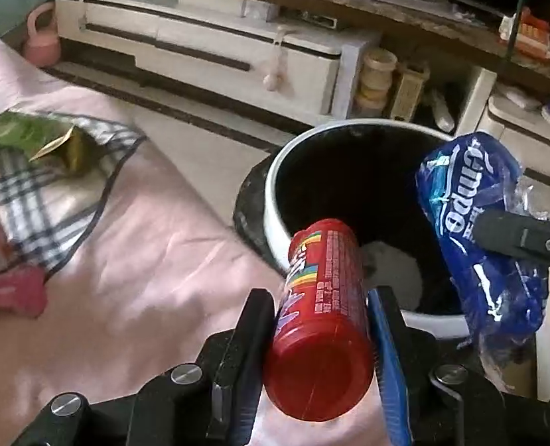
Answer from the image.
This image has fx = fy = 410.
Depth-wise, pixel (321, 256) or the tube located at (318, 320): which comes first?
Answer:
the tube located at (318, 320)
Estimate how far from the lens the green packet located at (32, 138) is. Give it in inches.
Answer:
10.9 inches
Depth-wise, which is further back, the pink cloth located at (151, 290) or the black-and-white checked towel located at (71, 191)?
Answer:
the black-and-white checked towel
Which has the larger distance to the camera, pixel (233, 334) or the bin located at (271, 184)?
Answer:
the bin located at (271, 184)
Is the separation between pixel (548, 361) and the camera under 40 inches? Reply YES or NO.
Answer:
YES
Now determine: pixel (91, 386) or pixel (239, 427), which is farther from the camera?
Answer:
pixel (91, 386)
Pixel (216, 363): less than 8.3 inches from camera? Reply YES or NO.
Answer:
YES
